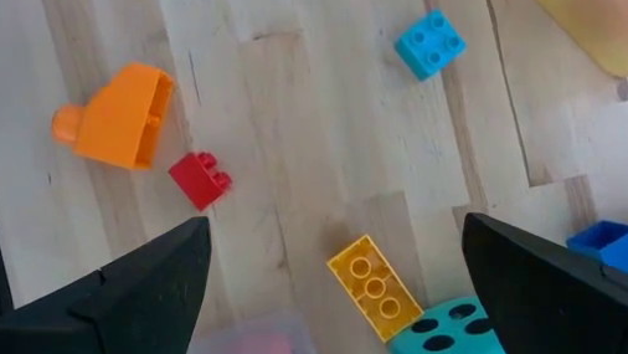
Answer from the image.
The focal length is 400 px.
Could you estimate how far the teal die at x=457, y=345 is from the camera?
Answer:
About 22.3 cm
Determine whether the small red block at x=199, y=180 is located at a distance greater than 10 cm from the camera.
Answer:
Yep
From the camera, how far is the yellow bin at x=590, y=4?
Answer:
About 25.0 cm
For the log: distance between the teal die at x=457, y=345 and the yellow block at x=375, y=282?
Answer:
About 6.1 cm
